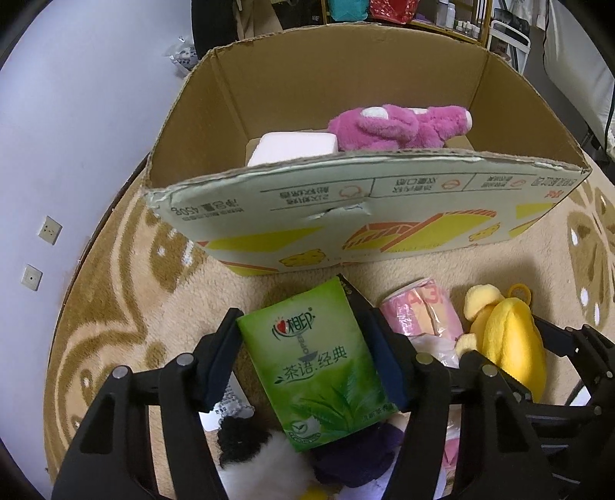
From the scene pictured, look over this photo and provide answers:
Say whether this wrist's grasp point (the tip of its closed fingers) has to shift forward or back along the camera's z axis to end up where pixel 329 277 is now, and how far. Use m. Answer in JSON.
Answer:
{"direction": "forward", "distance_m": 0.032}

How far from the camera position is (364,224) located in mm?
105

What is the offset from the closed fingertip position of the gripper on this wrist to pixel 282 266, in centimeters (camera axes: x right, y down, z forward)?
(-1.4, -2.5, 2.1)

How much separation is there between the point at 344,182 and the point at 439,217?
0.061m

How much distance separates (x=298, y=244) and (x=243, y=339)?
5.4 cm

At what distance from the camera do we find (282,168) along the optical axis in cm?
6.4

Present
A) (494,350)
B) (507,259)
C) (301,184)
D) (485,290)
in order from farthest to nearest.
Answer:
(507,259) → (485,290) → (494,350) → (301,184)

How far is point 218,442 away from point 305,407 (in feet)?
0.219

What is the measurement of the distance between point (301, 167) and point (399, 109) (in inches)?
4.81

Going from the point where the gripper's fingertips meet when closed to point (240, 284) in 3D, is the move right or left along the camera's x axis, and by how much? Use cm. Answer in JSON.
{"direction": "left", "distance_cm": 4.5}

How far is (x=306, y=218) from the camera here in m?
0.094

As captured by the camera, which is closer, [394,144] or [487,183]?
[487,183]

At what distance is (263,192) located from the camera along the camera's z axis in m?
0.073

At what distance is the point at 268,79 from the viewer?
154mm

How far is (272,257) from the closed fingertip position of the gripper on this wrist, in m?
0.036

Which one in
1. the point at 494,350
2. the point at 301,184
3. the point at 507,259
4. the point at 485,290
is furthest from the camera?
the point at 507,259

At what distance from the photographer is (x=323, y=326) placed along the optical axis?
9.9 cm

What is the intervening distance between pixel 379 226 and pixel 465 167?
0.167 ft

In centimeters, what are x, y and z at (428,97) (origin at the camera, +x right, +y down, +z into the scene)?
(11.9, -14.7, 16.9)

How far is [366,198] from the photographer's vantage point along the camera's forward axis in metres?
0.082

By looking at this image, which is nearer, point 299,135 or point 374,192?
point 374,192

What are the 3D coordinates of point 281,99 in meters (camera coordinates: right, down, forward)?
(-0.020, -0.133, 0.176)

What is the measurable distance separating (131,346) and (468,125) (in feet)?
1.137

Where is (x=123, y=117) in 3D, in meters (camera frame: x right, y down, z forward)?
(-0.740, -0.545, 0.638)

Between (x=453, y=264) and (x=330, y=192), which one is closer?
(x=330, y=192)

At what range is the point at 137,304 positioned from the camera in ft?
0.589

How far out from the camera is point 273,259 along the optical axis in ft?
0.453
